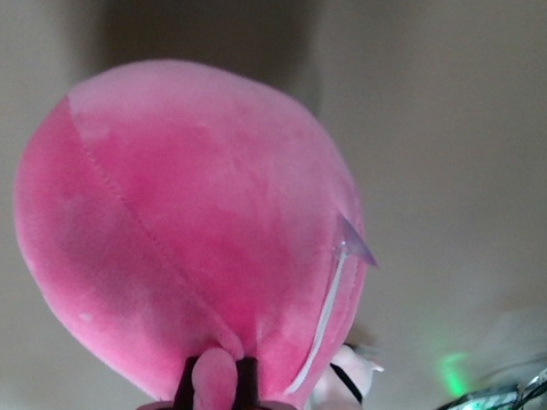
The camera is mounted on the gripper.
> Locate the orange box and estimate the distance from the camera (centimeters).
Not found.
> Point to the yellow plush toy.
No yellow plush toy visible.
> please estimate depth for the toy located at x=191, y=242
16.1 cm.
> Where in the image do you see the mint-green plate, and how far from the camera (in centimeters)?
Not in frame.
